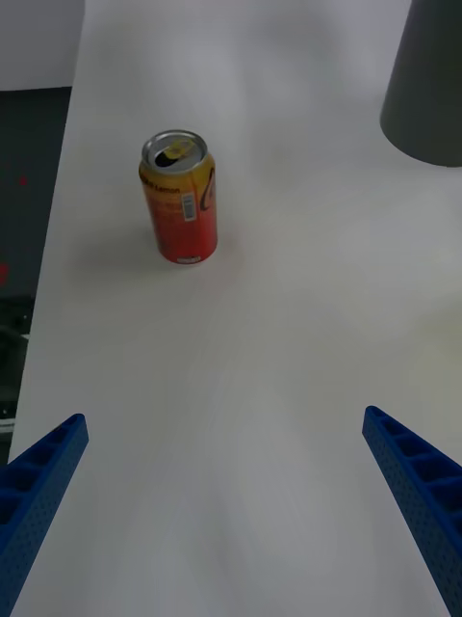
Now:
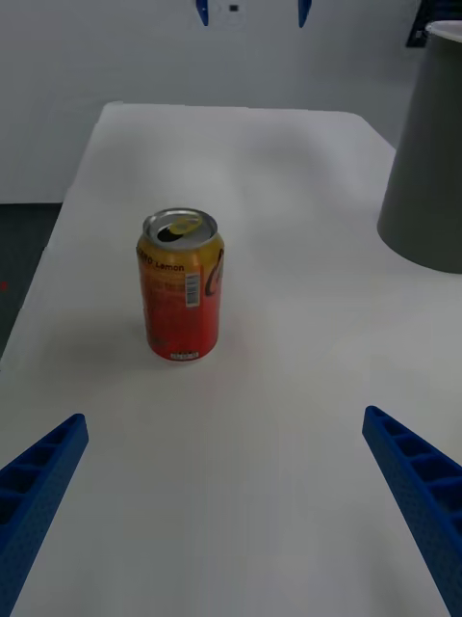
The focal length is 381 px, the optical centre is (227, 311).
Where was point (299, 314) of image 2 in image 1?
[292, 217]
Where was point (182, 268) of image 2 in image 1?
[178, 190]
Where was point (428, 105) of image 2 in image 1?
out of view
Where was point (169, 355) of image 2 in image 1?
[175, 259]
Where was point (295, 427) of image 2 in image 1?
[279, 317]
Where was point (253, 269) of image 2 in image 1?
[252, 173]
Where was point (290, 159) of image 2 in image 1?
[299, 35]
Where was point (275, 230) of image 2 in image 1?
[276, 128]
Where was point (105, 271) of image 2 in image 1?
[115, 181]
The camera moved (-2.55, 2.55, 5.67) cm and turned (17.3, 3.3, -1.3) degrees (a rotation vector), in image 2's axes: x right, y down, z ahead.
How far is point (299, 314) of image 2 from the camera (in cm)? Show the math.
Match in image 1: (292, 217)
Lens distortion: small
With the camera's turn undone = (292, 217) rotated by (-17.3, -3.3, 1.3) degrees = (269, 335)
Shift in x = 269 - 299 = -30 px
Pixels from centre = 269 - 227 = 42 px
Depth = (focal length · move right - pixels from centre · move ahead) / shift = (381 · (-2.55) - 42 · 5.67) / (-30) = (-971.55 - 238.14) / (-30) = -1209.69 / (-30) = 40.3 cm
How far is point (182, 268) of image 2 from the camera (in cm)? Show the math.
Match in image 1: (178, 190)
Lens distortion: small
With the camera's turn undone = (178, 190) rotated by (-17.3, -3.3, 1.3) degrees = (160, 307)
Shift in y = 307 - 268 = 39 px
Pixels from centre = 307 - 311 = -4 px
Depth = (focal length · move down - pixels from centre · move ahead) / shift = (381 · 2.55 - (-4) · 5.67) / 39 = (971.55 - (-22.68)) / 39 = 994.23 / 39 = 25.5 cm
